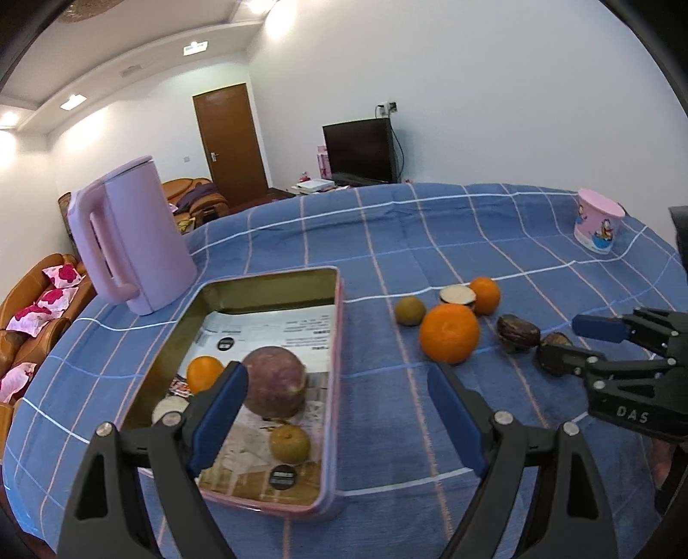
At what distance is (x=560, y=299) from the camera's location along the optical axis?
0.693ft

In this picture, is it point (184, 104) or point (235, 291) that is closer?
point (235, 291)

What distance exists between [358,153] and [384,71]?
0.643 meters

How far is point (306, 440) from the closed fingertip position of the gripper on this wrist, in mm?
57

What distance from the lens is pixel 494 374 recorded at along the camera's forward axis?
0.555 ft

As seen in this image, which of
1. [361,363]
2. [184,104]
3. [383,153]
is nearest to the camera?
[361,363]

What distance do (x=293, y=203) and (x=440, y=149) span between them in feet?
4.125

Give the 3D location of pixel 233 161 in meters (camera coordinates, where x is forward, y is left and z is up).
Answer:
(3.594, 1.646, 2.118)

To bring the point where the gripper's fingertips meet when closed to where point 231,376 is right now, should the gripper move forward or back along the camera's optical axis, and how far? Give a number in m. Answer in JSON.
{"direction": "back", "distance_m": 0.036}

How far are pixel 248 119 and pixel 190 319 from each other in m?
4.430

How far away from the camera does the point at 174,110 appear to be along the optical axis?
266.1 centimetres

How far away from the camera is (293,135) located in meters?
2.702

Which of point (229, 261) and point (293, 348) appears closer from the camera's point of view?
point (293, 348)

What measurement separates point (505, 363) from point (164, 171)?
4.373 metres

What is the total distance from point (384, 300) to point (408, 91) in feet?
5.149

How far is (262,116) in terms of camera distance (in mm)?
3223

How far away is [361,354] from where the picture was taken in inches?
8.35

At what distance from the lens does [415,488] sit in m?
0.116

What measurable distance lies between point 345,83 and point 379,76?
1.342ft

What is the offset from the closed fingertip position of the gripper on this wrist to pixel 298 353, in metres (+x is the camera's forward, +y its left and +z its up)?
(0.091, 0.033, -0.016)

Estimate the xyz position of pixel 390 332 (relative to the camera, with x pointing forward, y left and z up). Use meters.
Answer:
(0.226, -0.047, -0.034)

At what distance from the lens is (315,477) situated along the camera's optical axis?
0.131 meters

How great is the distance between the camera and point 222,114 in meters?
3.127

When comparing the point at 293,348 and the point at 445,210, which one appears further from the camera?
the point at 445,210

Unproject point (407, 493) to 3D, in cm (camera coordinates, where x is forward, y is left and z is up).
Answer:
(11.4, -4.1, -11.4)

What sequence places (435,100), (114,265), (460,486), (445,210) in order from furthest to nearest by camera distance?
(435,100), (445,210), (114,265), (460,486)

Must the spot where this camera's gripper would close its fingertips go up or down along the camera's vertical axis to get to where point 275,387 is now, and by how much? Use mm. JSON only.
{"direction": "down", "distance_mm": 22}
